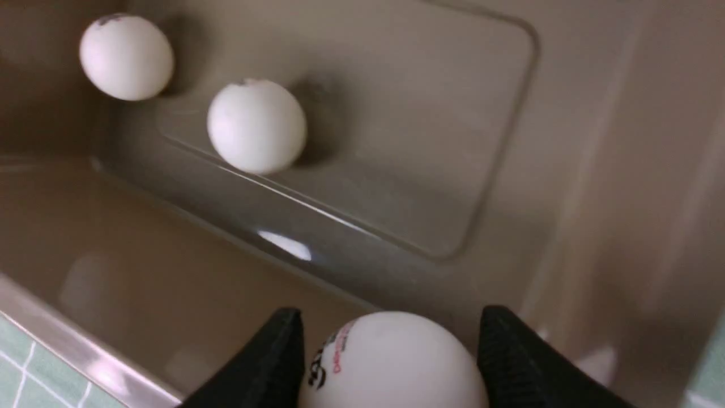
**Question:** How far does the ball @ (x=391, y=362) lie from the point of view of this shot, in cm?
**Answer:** Around 9.9 cm.

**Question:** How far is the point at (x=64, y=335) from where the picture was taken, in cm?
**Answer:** Somewhere near 16.9 cm.

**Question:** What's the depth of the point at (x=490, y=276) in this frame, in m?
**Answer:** Approximately 0.212 m.

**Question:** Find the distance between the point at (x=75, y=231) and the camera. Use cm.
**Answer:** The depth is 21.9 cm.

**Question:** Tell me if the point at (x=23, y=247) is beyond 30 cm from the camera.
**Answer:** no

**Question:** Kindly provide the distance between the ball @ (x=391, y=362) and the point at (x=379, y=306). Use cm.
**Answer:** 13.2 cm

